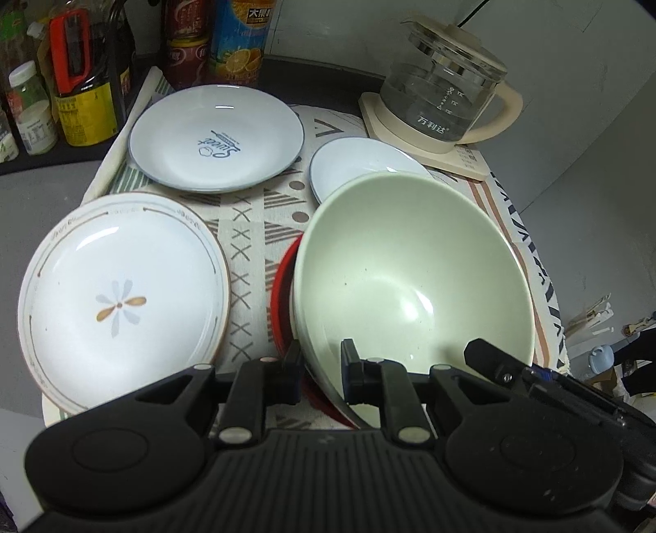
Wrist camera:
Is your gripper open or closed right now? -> It's open.
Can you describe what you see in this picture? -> I see my black gripper in front of plates, a pale green bowl and a red item on a patterned cloth, with a glass kettle and some bottles and cans behind them.
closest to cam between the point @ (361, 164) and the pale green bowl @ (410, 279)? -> the pale green bowl
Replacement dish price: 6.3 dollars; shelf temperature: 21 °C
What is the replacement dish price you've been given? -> 6.3 dollars
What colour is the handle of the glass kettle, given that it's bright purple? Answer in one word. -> Cream
